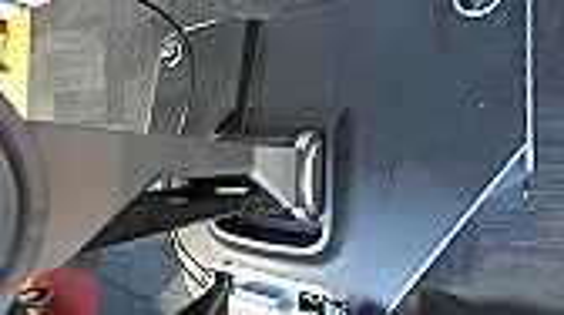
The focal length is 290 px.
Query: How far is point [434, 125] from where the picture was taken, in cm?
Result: 38.4 cm
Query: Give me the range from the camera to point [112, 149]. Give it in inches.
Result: 6.6 in
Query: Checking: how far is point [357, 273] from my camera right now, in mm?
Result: 402 mm
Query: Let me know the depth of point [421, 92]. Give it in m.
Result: 0.397 m
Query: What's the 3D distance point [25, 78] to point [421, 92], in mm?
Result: 1762 mm
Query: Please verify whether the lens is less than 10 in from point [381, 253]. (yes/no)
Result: No
